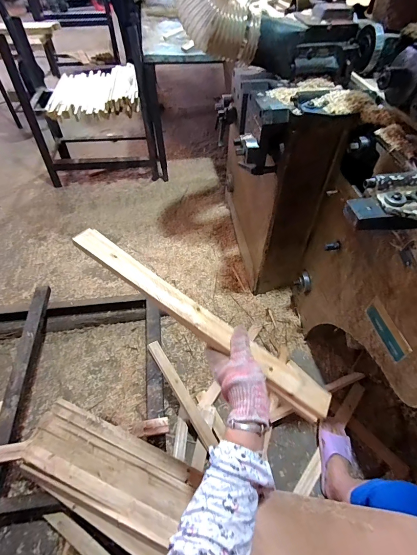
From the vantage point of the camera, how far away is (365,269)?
2.567ft

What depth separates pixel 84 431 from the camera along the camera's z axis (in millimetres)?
817

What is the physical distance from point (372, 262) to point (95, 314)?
1047 millimetres

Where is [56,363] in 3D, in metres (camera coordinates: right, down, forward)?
(-0.587, 0.333, 1.141)

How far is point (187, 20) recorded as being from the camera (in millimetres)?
852

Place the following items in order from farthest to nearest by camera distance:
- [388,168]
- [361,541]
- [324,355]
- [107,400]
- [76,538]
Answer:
[324,355] → [107,400] → [76,538] → [388,168] → [361,541]

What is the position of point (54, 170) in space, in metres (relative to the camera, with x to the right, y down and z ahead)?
(-0.909, -0.628, 1.759)

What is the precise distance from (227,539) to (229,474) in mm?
61

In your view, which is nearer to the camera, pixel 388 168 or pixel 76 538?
pixel 388 168

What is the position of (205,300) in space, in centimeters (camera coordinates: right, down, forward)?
(-1.6, 10.8, 135.2)

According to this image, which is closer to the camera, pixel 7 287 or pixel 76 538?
pixel 76 538

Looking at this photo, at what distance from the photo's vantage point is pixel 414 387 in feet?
2.10

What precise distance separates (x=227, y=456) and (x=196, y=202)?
156.2 centimetres

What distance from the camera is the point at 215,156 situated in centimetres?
213.4

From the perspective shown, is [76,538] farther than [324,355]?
No

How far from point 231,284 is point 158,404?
2.174ft

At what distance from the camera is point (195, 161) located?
2.08 m

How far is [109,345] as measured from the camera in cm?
120.0

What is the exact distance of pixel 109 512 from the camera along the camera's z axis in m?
0.72

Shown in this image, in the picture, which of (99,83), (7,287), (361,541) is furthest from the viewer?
(99,83)

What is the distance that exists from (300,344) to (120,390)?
2.361 feet

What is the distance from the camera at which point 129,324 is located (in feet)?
4.11

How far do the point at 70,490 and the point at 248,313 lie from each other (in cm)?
85.3
